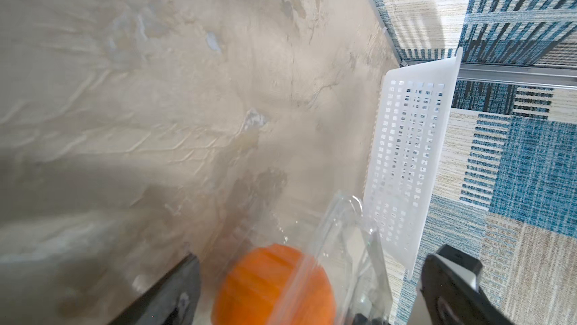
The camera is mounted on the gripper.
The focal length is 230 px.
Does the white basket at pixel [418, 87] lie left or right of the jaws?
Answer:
The answer is right.
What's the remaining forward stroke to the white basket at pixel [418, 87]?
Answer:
Close to 10.6 inches.
